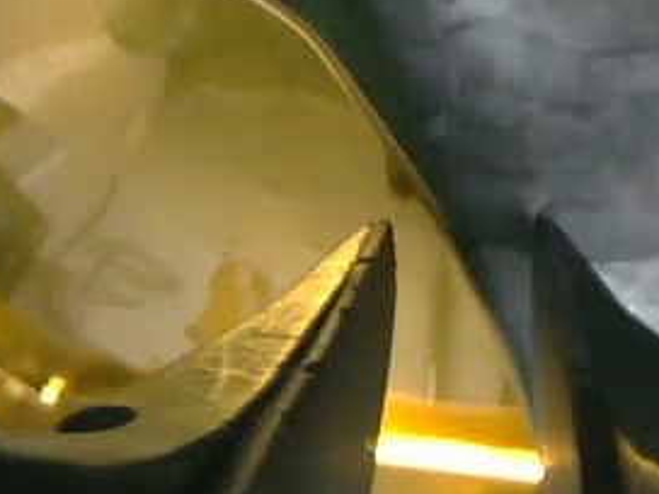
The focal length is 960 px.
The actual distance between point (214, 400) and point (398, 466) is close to 16 centimetres.
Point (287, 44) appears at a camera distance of 13 centimetres.
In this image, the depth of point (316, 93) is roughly 14 centimetres.
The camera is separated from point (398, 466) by 24 centimetres.
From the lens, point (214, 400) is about 9 centimetres away.
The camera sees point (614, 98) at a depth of 11 centimetres.
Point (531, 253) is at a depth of 14 centimetres.
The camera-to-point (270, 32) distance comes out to 13 centimetres.
